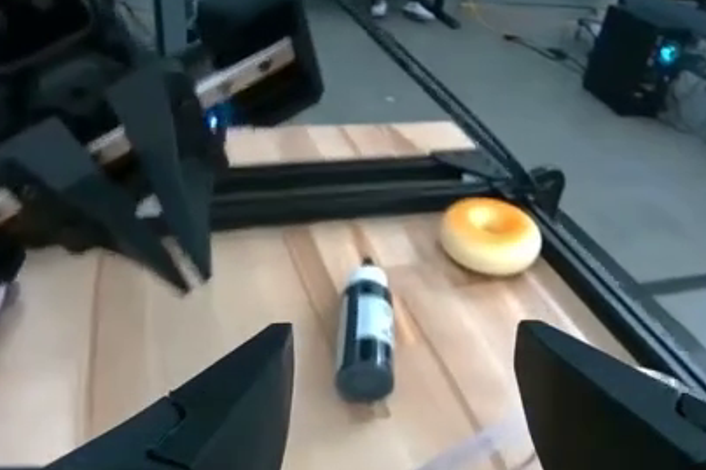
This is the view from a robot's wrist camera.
The small dark bottle: how wide? Best guess: 1.3 inches.
